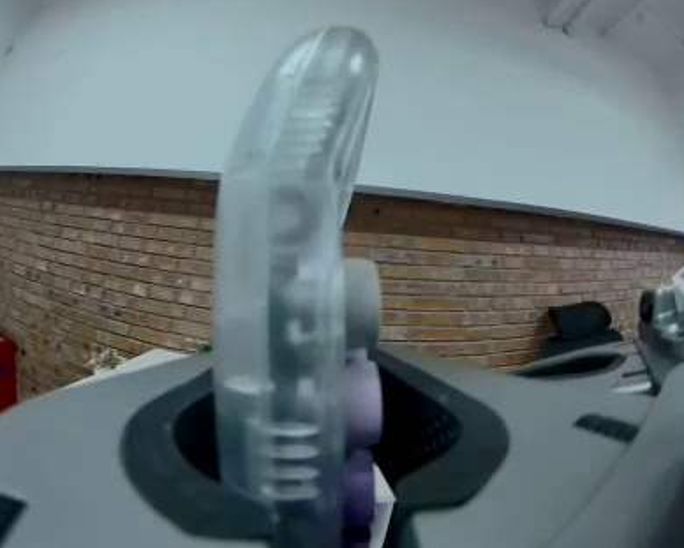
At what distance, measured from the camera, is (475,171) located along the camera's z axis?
0.920 meters

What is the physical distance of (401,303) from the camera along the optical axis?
1.011 metres

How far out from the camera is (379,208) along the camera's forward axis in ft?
3.316

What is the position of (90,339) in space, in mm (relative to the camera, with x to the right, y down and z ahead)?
(-1015, 329, 836)

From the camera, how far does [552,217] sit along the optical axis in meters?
1.131

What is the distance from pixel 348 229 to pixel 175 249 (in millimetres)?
674

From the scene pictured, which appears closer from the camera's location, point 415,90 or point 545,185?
point 415,90

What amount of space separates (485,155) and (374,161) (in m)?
0.470

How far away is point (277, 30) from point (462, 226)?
1168 mm

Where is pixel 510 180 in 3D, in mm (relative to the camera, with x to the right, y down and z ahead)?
(686, -344, 944)

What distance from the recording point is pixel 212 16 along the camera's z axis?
773 millimetres

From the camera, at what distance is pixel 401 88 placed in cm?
88.5

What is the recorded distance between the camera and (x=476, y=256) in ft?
3.486

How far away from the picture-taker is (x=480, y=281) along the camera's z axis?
106.1 centimetres

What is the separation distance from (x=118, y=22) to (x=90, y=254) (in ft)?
4.146

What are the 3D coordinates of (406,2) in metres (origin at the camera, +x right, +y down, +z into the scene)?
(0.380, -1.330, 0.901)

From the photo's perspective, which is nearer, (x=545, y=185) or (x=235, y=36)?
(x=235, y=36)

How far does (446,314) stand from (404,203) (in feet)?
1.526

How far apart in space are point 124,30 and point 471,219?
6.365 ft

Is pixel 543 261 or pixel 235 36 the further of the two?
pixel 543 261

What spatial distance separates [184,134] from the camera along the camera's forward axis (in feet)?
2.536
